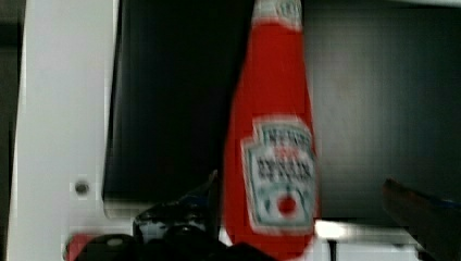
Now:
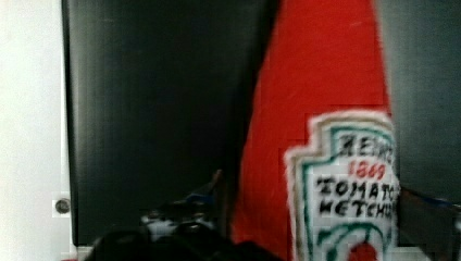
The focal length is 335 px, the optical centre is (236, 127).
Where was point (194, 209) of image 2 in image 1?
on the gripper
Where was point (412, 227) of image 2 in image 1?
on the gripper
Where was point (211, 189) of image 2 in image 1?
on the gripper
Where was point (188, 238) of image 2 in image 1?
on the gripper
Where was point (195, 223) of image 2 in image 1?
on the gripper
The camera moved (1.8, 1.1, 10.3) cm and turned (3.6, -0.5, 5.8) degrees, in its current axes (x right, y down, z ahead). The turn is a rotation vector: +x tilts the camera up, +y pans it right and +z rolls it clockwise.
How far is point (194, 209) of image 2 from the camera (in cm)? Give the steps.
Match in image 1: it moves with the camera, so can't triangulate
Depth: about 11.8 cm
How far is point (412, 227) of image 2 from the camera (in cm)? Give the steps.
Match in image 1: it moves with the camera, so can't triangulate
Depth: about 13.9 cm
